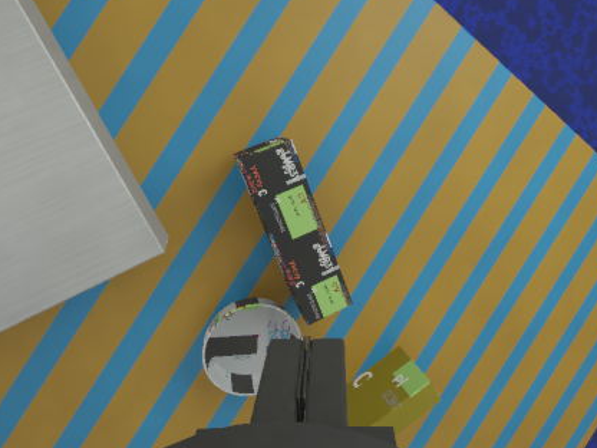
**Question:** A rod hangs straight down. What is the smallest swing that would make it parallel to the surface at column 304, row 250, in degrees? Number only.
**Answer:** 90

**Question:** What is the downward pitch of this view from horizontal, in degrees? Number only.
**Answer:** 72

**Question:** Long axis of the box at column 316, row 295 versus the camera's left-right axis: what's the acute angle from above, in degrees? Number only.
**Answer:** 69

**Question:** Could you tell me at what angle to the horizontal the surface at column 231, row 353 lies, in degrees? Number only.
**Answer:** 0

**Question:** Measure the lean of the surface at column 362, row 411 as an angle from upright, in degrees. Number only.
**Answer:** 0

